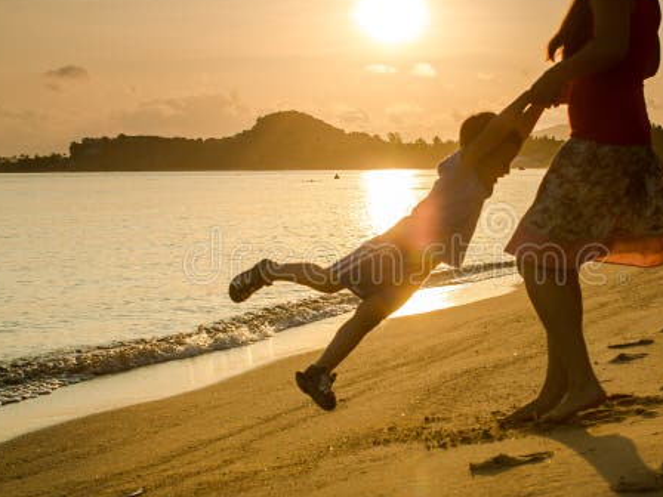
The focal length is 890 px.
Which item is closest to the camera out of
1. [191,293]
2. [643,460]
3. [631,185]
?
[643,460]

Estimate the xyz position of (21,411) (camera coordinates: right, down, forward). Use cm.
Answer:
(-254, 135, 760)

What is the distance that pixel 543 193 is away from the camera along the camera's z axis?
404 cm

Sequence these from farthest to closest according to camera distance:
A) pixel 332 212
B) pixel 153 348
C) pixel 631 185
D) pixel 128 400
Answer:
1. pixel 332 212
2. pixel 153 348
3. pixel 128 400
4. pixel 631 185

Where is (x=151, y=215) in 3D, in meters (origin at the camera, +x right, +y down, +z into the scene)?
(-10.02, -1.87, 51.02)

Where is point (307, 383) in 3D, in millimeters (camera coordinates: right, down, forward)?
(-119, 679, 4504)

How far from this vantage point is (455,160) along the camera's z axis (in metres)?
4.55

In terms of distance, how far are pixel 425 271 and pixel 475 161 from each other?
0.65 metres

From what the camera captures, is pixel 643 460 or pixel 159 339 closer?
pixel 643 460

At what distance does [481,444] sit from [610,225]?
1.16 m

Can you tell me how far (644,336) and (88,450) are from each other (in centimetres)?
400

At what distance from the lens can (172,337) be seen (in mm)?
10784

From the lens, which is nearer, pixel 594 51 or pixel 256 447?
pixel 594 51

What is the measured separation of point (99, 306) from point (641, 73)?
40.5ft

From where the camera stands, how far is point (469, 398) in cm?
535

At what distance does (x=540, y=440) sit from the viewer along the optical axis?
392 centimetres

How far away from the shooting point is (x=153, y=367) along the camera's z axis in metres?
9.31

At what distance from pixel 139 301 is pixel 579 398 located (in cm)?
1199

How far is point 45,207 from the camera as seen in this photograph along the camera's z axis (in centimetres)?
6386

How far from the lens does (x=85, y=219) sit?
47685mm

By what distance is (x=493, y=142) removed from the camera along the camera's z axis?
4.33 metres

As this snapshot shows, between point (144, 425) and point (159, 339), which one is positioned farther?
point (159, 339)

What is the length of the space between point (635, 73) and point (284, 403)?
341cm
